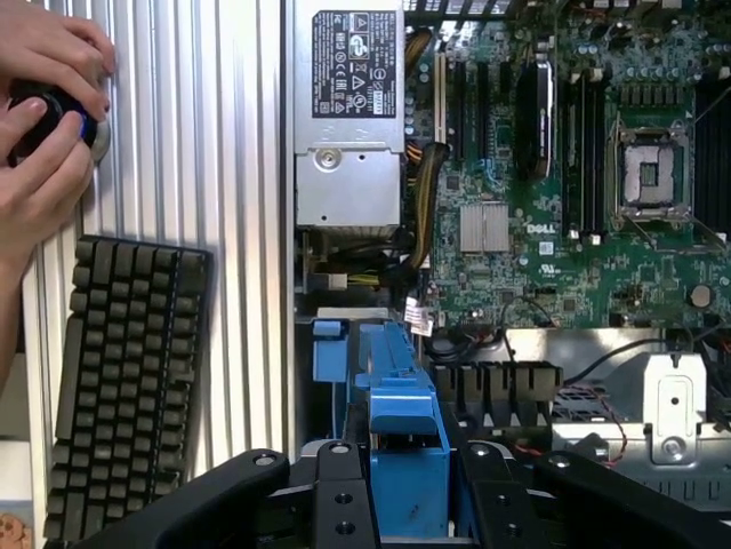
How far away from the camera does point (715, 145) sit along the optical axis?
1.363 feet

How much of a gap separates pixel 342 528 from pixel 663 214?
45.1 cm

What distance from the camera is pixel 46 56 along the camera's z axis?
38.2cm

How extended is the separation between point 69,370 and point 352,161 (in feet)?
1.113

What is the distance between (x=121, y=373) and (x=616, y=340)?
1.552 ft

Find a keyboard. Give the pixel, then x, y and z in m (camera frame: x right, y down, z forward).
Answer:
(127, 378), at (-0.222, 0.092, 0.418)

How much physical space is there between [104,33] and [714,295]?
0.624 metres

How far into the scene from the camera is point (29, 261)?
17.50 inches

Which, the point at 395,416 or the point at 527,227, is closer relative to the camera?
the point at 395,416

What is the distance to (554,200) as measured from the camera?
420 millimetres

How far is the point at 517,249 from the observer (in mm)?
421

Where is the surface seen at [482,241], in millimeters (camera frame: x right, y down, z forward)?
(108, -34, 412)

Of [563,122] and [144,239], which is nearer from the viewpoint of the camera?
[563,122]

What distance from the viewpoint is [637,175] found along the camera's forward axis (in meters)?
0.416

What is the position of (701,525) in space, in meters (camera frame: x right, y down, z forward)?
(0.059, 0.043, 0.078)

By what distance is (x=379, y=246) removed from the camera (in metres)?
0.335

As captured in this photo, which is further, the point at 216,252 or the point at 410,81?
the point at 216,252

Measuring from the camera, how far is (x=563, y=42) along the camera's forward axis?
0.415 meters
